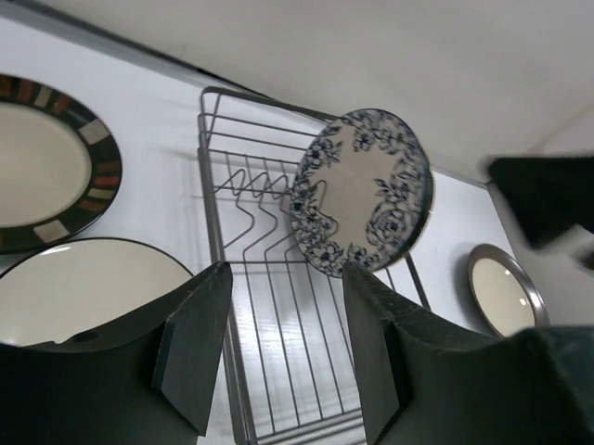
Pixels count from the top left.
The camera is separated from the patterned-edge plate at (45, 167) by 39.4 cm.
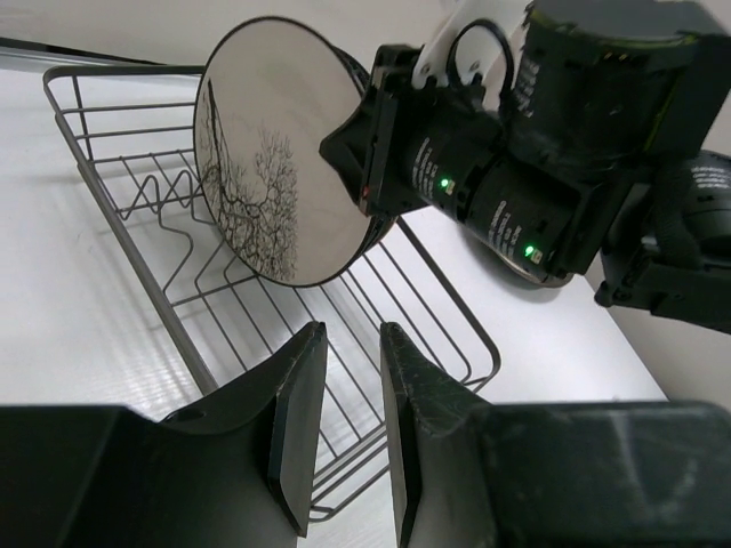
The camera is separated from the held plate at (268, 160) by 37.7 cm.
